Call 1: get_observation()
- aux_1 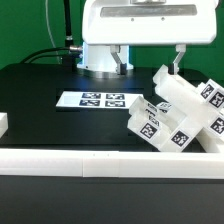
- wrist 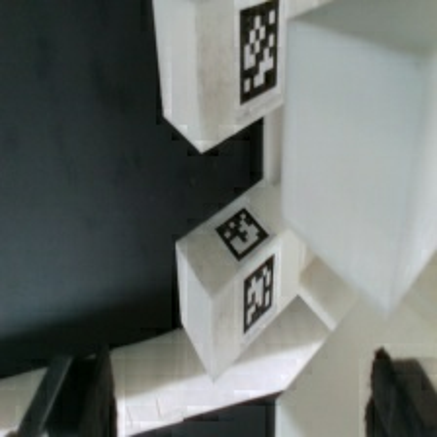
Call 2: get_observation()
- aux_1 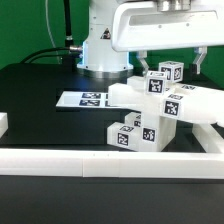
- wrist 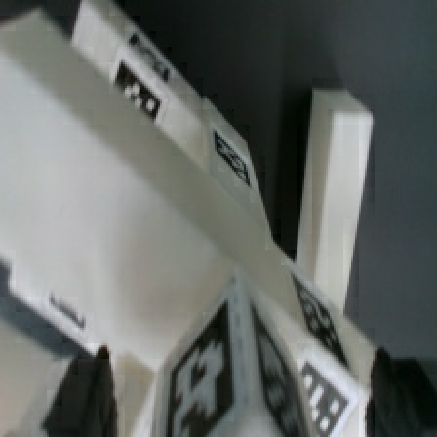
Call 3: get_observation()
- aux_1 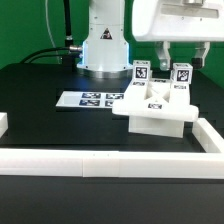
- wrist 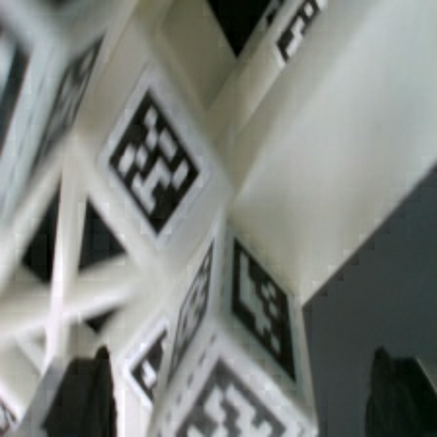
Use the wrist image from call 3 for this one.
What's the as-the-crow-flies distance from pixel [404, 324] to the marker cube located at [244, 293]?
Best guess: 19.8 centimetres.
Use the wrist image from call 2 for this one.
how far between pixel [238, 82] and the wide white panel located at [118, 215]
~11.1 centimetres
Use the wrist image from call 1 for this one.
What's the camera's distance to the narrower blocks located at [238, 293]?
The narrower blocks located at [238, 293] sits about 14.4 centimetres away.
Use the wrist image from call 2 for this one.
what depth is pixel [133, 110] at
That's 9.6 centimetres.
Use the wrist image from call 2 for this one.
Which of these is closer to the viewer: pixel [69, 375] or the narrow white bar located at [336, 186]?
Pixel [69, 375] is in front.
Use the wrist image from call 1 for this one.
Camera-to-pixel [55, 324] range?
About 22.6 centimetres.
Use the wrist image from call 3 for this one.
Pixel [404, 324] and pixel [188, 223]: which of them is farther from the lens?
pixel [404, 324]
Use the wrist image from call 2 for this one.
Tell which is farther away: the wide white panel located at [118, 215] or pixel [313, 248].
I'd go with pixel [313, 248].
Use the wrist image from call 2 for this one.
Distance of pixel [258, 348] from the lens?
Looks like 6.8 centimetres.
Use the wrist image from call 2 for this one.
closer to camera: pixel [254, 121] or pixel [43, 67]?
Pixel [43, 67] is nearer the lens.
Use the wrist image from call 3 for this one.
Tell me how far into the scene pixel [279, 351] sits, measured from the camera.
Pixel [279, 351] sits about 7.7 centimetres away.
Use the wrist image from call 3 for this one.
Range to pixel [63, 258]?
11.2 centimetres.
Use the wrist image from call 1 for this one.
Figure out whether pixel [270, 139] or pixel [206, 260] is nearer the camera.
The closer one is pixel [206, 260].
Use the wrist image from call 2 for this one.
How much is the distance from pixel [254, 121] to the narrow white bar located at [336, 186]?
Straight line: 5.1 centimetres.
